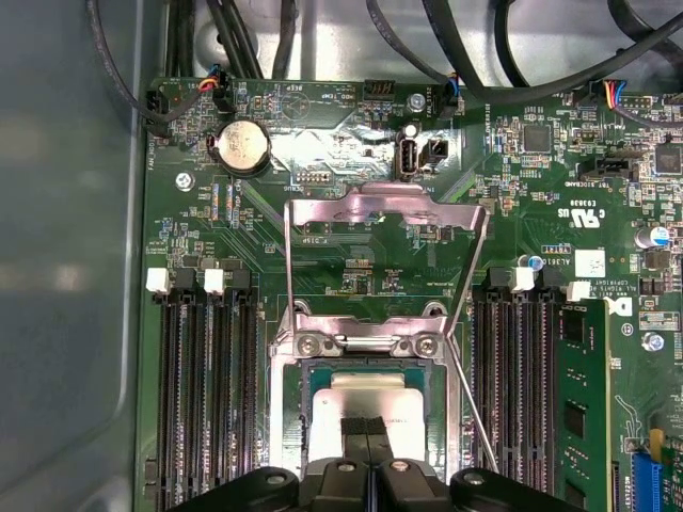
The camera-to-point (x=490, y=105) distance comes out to 179 mm.
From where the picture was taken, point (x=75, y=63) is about 126 mm away.
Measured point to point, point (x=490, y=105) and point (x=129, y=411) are 191 mm apart.
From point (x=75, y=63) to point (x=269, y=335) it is 111 mm.
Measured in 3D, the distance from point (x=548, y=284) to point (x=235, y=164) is 128 mm.
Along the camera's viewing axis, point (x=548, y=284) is 157 mm out.
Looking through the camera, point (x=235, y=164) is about 167 mm away.
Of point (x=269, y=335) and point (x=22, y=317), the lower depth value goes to point (x=22, y=317).
